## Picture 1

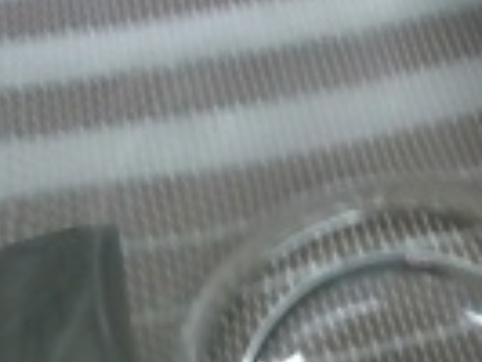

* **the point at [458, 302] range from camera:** 11 cm
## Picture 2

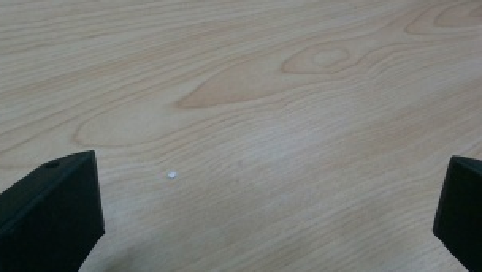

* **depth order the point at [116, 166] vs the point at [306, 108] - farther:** the point at [306, 108]
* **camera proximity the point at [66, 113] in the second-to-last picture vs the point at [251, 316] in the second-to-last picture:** the point at [251, 316] in the second-to-last picture
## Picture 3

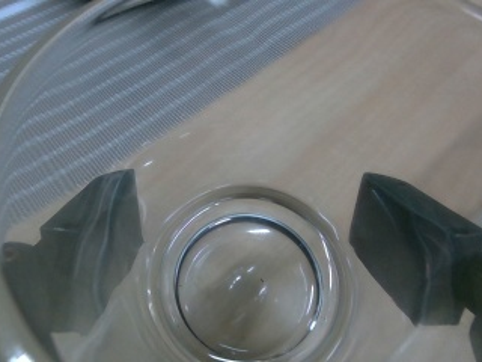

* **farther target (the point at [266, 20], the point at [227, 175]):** the point at [266, 20]
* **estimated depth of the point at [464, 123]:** 20 cm
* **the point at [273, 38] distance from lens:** 22 cm
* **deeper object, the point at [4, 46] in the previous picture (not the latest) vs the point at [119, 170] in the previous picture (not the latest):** the point at [4, 46] in the previous picture (not the latest)
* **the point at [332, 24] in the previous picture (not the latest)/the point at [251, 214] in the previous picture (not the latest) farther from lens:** the point at [332, 24] in the previous picture (not the latest)
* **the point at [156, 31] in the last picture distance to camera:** 22 cm
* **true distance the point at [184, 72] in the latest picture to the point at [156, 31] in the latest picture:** 4 cm
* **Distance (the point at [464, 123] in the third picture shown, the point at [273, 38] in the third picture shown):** 13 cm
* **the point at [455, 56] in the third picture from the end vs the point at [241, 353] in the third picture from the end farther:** the point at [455, 56] in the third picture from the end
